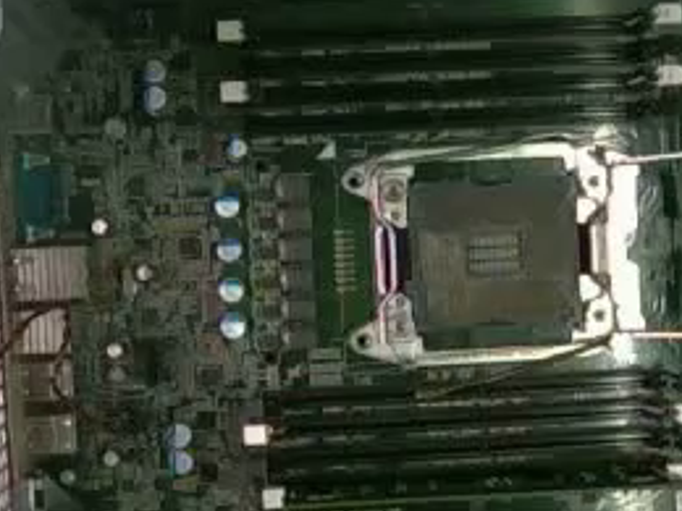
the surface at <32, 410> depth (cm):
33.3
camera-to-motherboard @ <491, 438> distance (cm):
36.3
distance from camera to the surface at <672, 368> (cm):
37.0
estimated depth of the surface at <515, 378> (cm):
36.5
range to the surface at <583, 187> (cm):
36.5
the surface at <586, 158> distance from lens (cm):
36.5
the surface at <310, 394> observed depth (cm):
35.6
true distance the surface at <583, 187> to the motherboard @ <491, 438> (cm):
9.3
